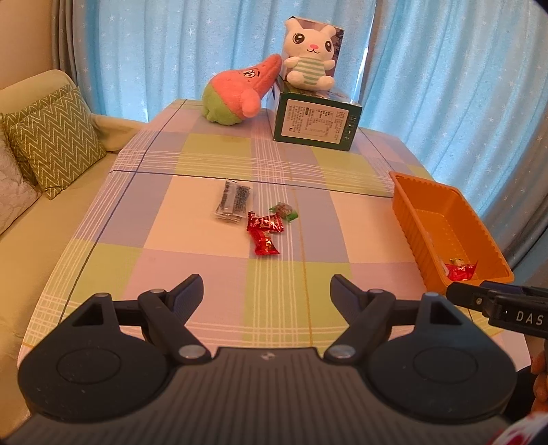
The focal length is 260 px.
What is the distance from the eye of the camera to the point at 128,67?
0.924 metres

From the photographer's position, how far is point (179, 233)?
13.78 inches

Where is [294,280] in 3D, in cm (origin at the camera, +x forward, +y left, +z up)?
(32.3, -3.5, -8.3)

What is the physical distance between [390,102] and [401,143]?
0.172 metres

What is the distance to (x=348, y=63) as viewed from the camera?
0.690 metres

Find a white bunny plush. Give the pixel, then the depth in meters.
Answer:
(310, 56), 0.496 meters

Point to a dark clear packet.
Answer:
(233,202)

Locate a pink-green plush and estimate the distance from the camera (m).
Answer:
[236, 93], 0.567 m

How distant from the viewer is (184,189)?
1.371 ft

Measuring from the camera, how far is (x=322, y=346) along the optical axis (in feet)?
0.852

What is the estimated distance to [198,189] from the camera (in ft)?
1.392

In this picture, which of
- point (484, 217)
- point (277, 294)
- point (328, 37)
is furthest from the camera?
point (484, 217)

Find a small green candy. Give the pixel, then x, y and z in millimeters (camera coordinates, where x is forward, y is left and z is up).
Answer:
[283,210], at (398, -25, 9)

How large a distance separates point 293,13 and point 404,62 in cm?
42.7

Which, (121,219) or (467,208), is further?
(467,208)

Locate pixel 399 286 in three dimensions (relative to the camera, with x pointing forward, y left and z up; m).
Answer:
(0.337, -0.197, -0.104)

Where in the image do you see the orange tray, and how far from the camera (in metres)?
[409, 205], 0.382 metres

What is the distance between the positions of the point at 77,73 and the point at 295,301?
1.482m

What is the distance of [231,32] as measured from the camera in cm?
74.0

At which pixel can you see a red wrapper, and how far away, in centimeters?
[460,270], 30.6 centimeters

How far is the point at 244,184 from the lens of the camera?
45.4 cm

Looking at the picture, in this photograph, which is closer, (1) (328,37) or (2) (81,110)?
(1) (328,37)

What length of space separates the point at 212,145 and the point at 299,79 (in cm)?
24.4
